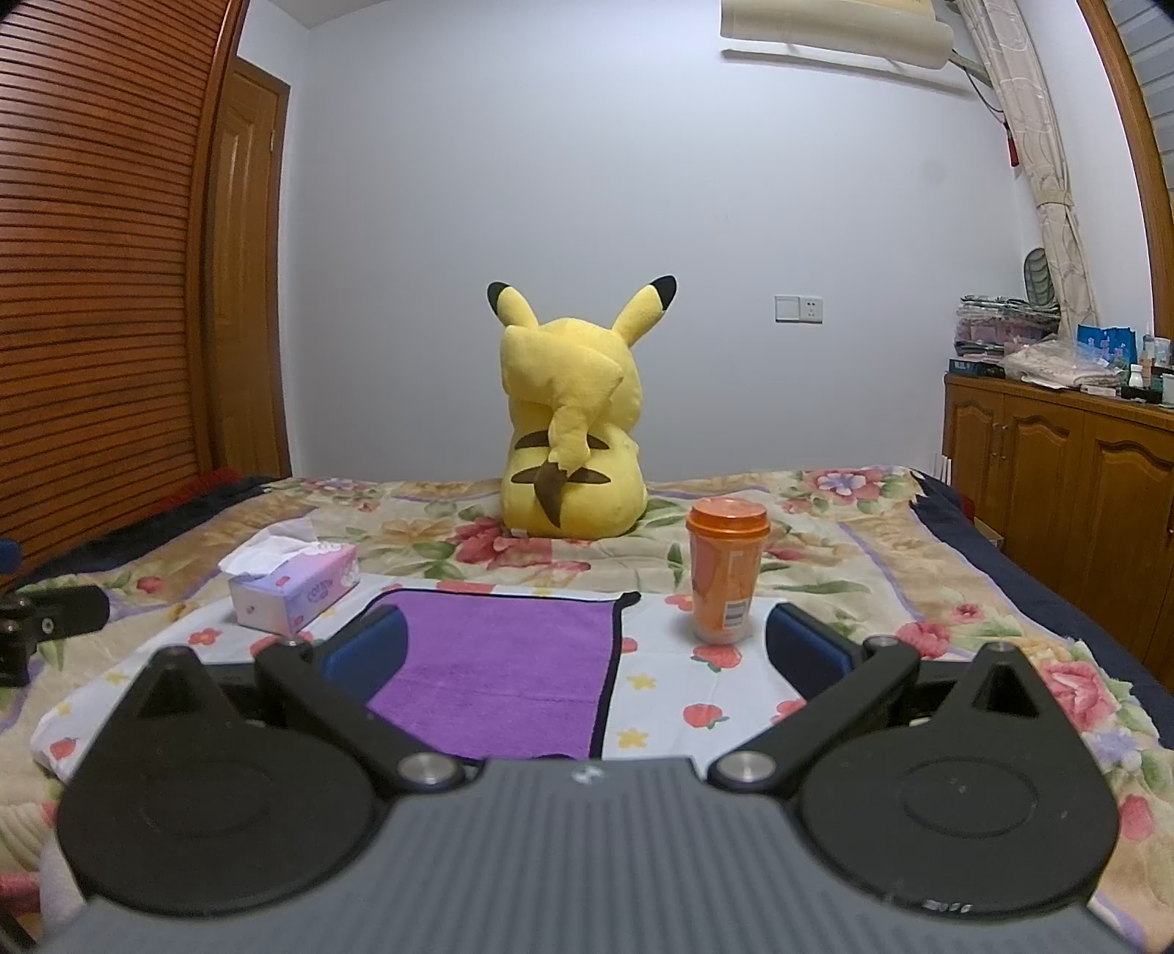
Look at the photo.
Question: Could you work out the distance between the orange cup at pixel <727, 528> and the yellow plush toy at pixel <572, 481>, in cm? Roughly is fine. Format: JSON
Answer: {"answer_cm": 38}

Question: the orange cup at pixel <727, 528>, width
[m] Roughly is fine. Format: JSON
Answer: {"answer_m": 0.06}

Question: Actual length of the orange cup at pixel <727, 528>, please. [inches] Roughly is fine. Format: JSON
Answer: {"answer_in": 6}

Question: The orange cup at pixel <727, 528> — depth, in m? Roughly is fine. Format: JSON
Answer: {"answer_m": 0.48}

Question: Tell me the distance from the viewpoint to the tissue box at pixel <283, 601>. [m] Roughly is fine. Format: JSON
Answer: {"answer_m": 0.49}

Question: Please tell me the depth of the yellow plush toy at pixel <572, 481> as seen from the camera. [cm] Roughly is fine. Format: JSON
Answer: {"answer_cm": 83}

